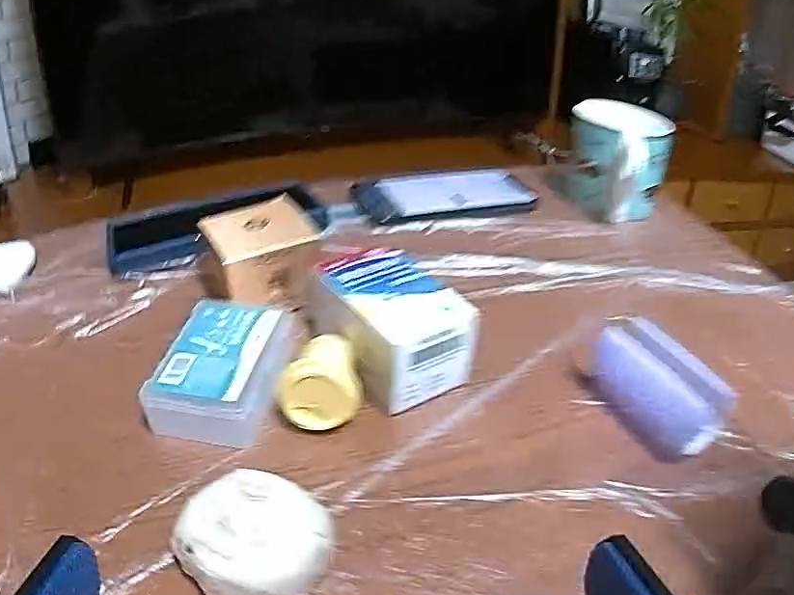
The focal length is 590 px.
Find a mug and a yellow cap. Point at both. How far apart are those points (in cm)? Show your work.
Mug: at (620, 144), depth ≈ 39.5 cm
Yellow cap: at (320, 388), depth ≈ 26.2 cm
Difference in the image plane ≈ 29.4 cm
Depth difference = 39.5 - 26.2 = 13.3 cm
Straight-line distance = sqrt(difference in the image plane^2 + depth difference^2) = sqrt(29.4^2 + 13.3^2) = 32.3 cm
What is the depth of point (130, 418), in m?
0.285
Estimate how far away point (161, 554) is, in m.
0.227
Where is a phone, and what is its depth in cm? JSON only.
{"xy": [480, 192], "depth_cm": 45.3}
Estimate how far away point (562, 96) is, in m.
1.496
